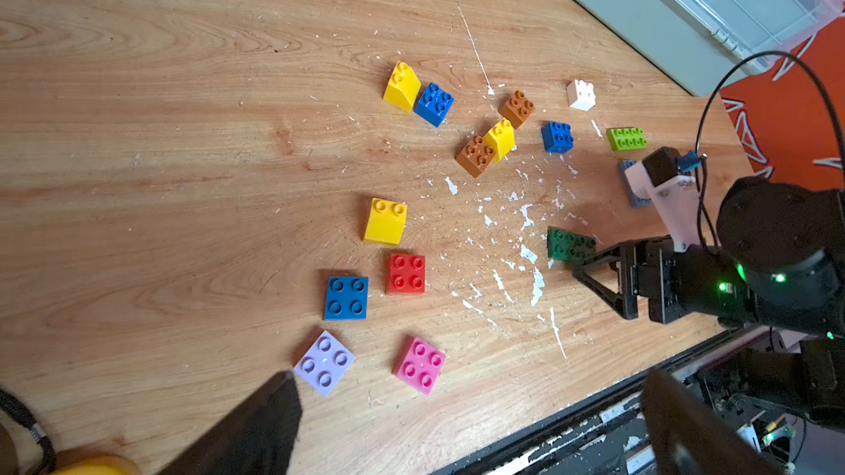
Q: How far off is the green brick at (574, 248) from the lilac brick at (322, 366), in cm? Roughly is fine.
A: I'd say 28 cm.
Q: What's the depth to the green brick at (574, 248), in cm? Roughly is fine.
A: I'd estimate 41 cm.
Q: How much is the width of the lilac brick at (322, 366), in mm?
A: My estimate is 31 mm.
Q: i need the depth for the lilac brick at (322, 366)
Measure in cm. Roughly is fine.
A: About 26 cm.
